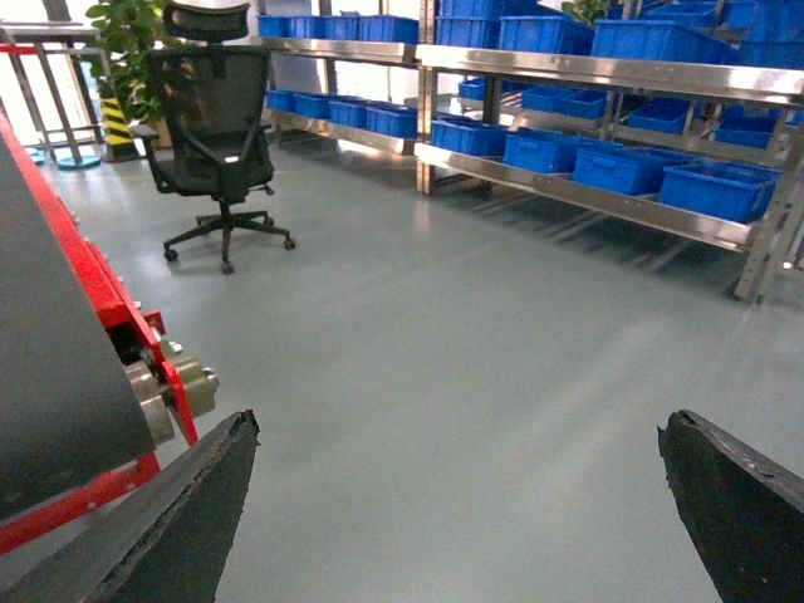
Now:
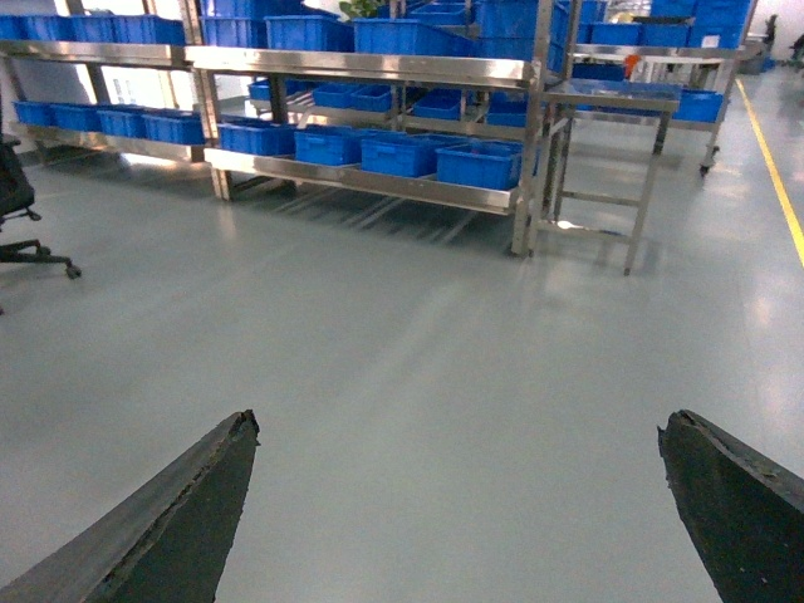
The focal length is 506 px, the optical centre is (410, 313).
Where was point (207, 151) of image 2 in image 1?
[418, 145]
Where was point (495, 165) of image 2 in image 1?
[737, 192]
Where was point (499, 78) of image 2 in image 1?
[768, 91]
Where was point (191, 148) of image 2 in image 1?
[404, 142]
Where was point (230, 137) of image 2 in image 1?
[442, 134]
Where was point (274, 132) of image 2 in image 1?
[486, 133]
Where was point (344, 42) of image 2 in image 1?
[581, 44]
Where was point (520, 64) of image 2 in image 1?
[801, 75]
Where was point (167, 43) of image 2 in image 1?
[402, 41]
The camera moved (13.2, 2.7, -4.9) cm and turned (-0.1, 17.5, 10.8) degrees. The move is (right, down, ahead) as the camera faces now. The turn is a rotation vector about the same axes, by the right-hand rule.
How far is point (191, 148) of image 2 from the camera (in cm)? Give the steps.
Match in image 1: (404, 142)
Lens distortion: small
With the camera's turn undone = (404, 142) rotated by (0.1, -17.5, -10.8) degrees = (210, 150)
Disparity in x = 210 - 191 = 19 px
Pixels from centre = 210 - 410 = -200 px
Depth = (focal length × move right - pixels from centre × move ahead) / disparity = (506 × 13.2 - (-200) × (-4.9)) / 19 = (6679.2 - 980) / 19 = 5699.2 / 19 = 300.0 cm
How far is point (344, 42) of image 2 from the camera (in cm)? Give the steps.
Match in image 1: (581, 44)
Lens distortion: small
With the camera's turn undone = (581, 44) rotated by (0.1, -17.5, -10.8) degrees = (371, 41)
Disparity in x = 371 - 344 = 27 px
Pixels from centre = 371 - 410 = -39 px
Depth = (focal length × move right - pixels from centre × move ahead) / disparity = (506 × 13.2 - (-39) × (-4.9)) / 27 = (6679.2 - 191.1) / 27 = 6488.1 / 27 = 240.3 cm
